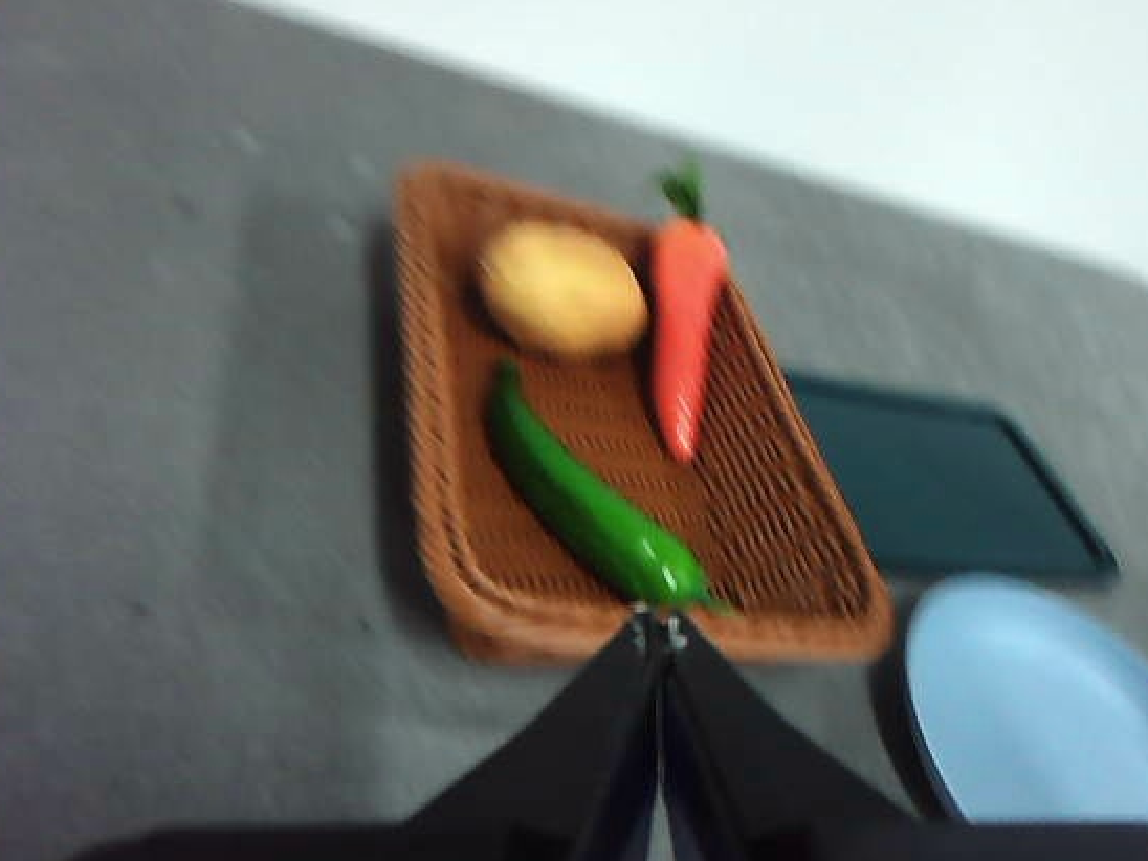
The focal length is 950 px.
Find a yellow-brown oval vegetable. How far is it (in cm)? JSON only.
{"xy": [562, 292], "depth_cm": 45.0}
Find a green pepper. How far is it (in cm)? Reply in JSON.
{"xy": [585, 508], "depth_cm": 38.2}
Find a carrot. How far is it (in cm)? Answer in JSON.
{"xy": [683, 327], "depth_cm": 48.7}
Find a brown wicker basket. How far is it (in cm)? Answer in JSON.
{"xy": [449, 549], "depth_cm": 30.5}
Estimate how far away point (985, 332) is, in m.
0.798
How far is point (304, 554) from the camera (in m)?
0.350
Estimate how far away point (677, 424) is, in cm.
46.9
